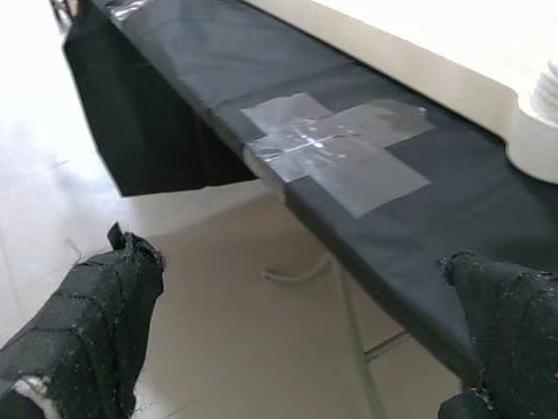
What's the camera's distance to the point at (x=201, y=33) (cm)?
48.4
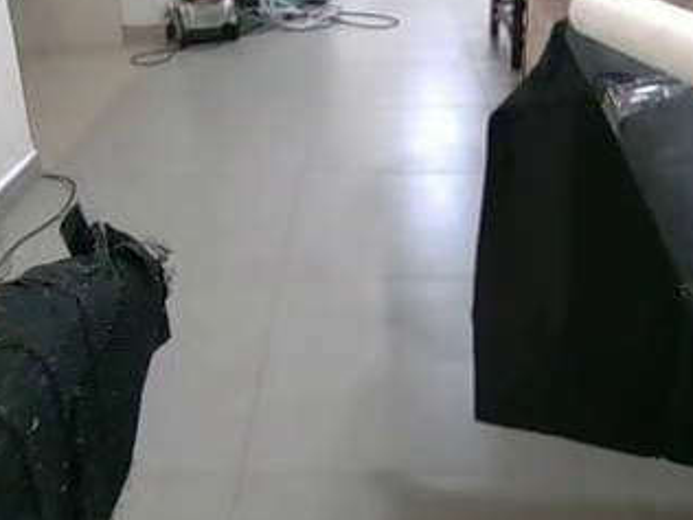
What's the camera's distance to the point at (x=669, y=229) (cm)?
39.2
